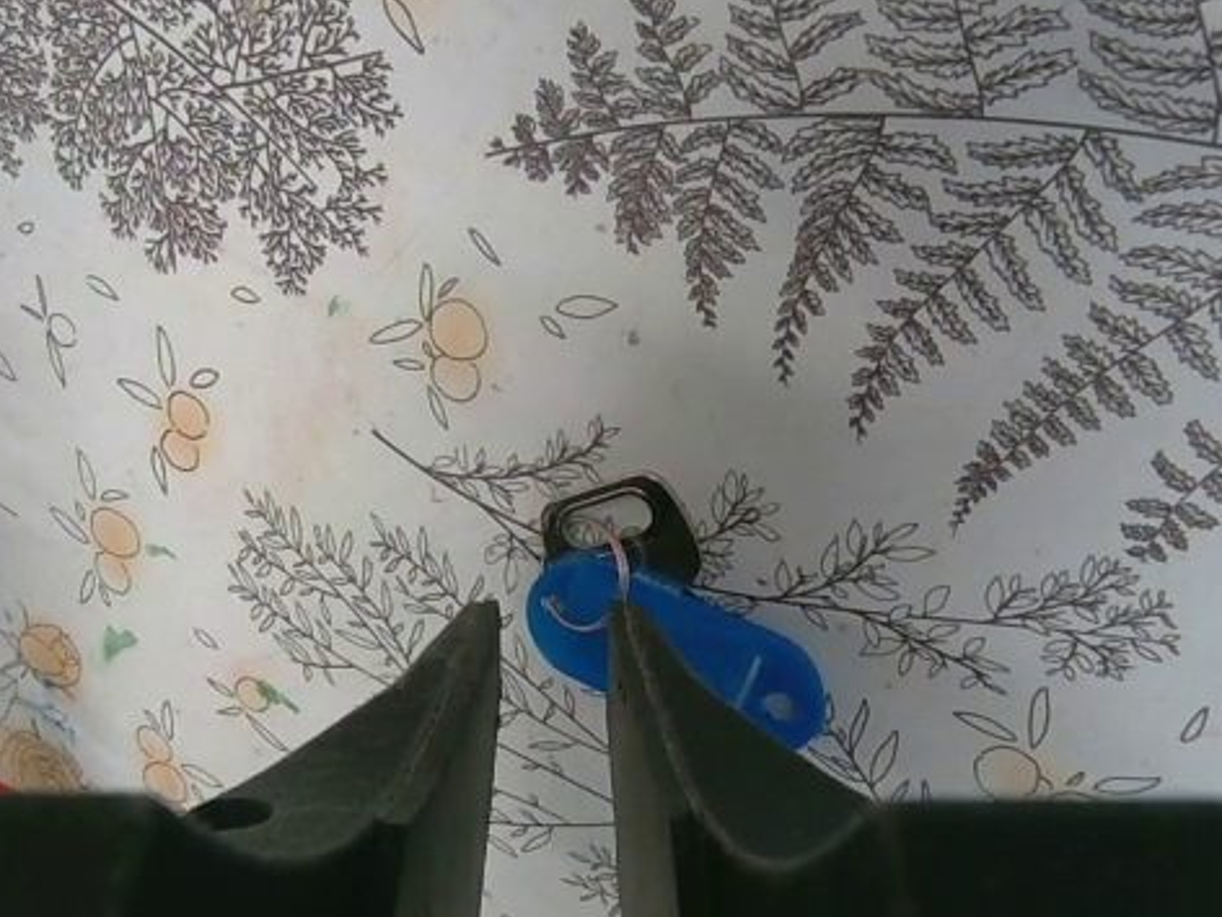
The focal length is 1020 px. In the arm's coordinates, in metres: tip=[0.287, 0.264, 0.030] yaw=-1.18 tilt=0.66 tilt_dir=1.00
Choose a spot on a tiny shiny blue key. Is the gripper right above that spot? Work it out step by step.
Tiny shiny blue key: at (757, 669)
Where the gripper would land: (584, 589)
Error right in the image ≈ 0.029 m
Error up in the image ≈ -0.006 m
Image right, in the arm's axes = (cos(yaw), sin(yaw)) = (cos(-1.18), sin(-1.18)) = (0.381, -0.925)
Image up, in the arm's axes = (-sin(yaw), cos(yaw)) = (0.925, 0.381)
Move = error right × image right + error up × image up = 0.029 × (0.381, -0.925) + (-0.006) × (0.925, 0.381) = (0.005, -0.029) m
New position = tip + move = (0.287, 0.264) + (0.005, -0.029) = (0.292, 0.235) m
Length of the move = √(0.005² + (-0.029)²) = 0.029 m
Lined up (within 0.02 m)? 0.029 ≥ 0.02, so no
